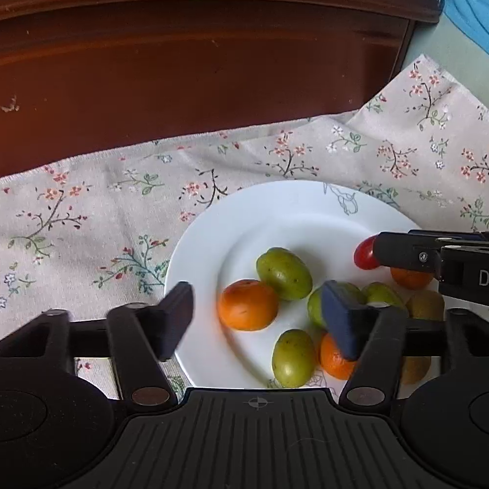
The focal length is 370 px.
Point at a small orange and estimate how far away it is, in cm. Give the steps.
Location: (246, 303)
Endpoints: (217, 305), (278, 305)
Apparent size = 278 - 217 = 61 px
Real size ≈ 3.3 cm
Distance = focal length × real size / apparent size = 370 × 3.3 / 61 = 20.0 cm
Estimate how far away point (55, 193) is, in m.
0.249
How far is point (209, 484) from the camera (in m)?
0.040
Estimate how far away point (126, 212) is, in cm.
25.1
